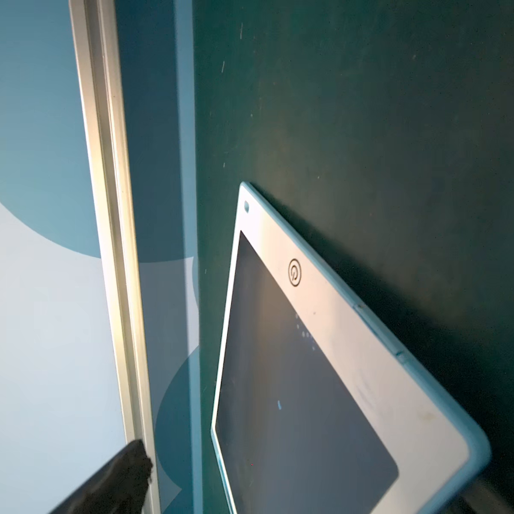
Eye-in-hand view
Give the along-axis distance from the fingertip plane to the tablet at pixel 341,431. Estimated 1.5 centimeters.
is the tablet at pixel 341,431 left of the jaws No.
